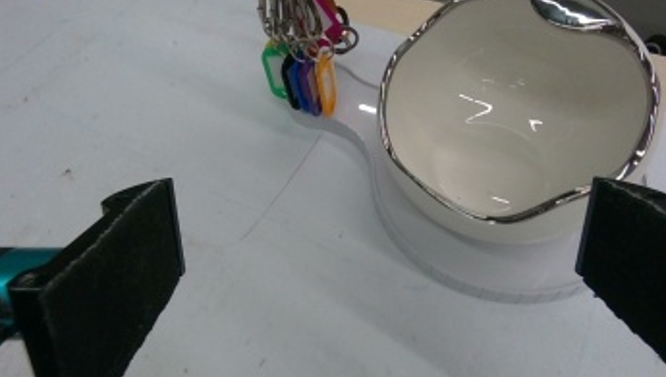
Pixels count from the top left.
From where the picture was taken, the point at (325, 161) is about 0.305 m away.
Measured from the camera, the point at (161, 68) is 0.383 m away.
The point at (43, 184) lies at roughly 0.326 m from the camera.
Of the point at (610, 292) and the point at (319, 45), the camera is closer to the point at (610, 292).
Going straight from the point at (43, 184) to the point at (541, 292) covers 0.358 m.
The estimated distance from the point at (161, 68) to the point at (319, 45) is 0.195 m.
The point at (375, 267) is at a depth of 0.259 m.
